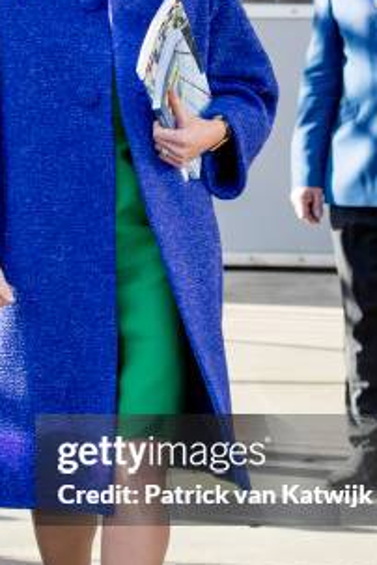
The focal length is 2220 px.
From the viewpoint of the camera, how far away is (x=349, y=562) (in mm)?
6032

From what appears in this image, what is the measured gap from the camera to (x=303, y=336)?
10106 millimetres

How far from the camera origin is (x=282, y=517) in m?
6.64

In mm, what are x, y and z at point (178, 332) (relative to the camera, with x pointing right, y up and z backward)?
(-20, -98, -4333)

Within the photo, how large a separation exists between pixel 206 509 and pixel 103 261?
2454 mm

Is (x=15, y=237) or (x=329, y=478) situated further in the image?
(x=329, y=478)

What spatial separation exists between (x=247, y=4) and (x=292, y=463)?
530cm

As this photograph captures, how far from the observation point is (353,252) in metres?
6.70

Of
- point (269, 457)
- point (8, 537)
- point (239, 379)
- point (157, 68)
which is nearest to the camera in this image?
point (157, 68)

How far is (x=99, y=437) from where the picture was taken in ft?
14.1

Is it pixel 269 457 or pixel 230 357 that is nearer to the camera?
pixel 269 457

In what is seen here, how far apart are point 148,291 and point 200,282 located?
103 mm

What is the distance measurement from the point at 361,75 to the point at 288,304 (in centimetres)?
447

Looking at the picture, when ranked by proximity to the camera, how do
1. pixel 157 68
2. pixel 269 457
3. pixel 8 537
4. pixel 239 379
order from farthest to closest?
pixel 239 379
pixel 269 457
pixel 8 537
pixel 157 68

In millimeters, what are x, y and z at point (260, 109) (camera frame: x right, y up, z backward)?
(147, 356, -4557)

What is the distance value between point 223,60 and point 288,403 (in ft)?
13.0

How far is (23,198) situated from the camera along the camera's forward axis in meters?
4.29

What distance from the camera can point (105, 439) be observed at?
14.1 feet

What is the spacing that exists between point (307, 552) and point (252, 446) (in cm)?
121

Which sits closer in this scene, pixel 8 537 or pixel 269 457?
pixel 8 537

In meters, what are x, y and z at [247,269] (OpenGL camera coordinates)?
(0.33, 0.07, -12.41)

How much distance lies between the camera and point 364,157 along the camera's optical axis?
261 inches

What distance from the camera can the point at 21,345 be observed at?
4321 millimetres
